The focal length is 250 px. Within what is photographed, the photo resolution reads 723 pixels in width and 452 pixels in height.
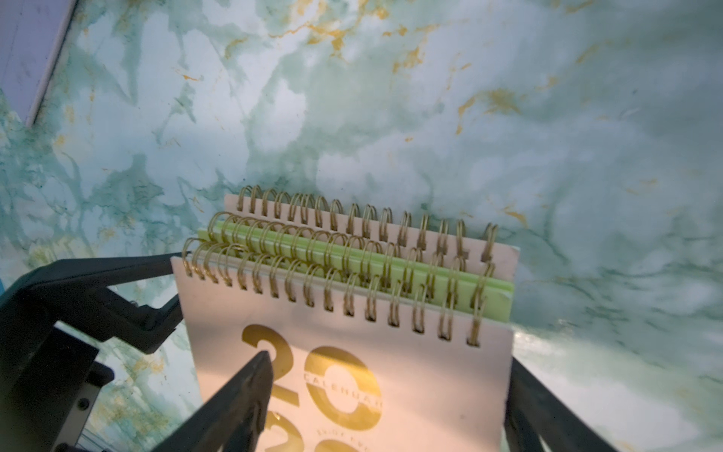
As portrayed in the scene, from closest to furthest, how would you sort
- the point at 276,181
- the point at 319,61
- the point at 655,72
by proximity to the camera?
the point at 655,72 < the point at 319,61 < the point at 276,181

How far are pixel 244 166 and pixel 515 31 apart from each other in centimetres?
14.4

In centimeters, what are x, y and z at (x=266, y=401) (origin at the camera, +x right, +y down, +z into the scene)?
(-3.9, 6.0, 8.9)

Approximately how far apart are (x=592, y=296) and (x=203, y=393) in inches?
7.56

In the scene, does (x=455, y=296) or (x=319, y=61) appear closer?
(x=455, y=296)

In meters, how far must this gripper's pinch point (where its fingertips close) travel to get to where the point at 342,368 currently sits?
0.014

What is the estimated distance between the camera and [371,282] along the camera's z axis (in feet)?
0.309

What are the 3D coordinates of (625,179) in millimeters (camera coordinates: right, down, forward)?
(87, -14, 88)

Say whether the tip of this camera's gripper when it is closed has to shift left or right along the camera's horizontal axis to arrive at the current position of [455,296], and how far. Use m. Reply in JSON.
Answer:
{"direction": "right", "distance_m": 0.027}

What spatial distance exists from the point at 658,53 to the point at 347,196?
0.395 ft

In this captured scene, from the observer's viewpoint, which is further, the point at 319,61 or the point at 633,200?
the point at 319,61

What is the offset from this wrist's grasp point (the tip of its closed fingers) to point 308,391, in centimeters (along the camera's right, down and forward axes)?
(-2.9, 1.7, 1.2)

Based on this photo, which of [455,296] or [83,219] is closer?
[455,296]

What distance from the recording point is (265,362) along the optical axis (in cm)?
8.7

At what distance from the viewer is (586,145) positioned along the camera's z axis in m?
0.090

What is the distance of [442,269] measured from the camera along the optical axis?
9.3cm

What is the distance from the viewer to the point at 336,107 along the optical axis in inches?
4.75

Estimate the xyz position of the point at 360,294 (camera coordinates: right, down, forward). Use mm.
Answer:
(-5, 24, 89)

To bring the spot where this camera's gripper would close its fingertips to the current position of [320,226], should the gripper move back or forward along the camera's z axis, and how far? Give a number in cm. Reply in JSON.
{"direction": "forward", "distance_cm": 2.3}

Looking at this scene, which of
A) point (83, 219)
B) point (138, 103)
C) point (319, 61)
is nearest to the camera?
point (319, 61)

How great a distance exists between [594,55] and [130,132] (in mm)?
266

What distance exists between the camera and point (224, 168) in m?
0.154

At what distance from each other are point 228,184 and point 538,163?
0.540 feet

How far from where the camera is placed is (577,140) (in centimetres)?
9.1

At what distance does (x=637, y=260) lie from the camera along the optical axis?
3.60 inches

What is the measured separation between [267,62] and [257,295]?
0.108 metres

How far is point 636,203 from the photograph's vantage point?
8.8cm
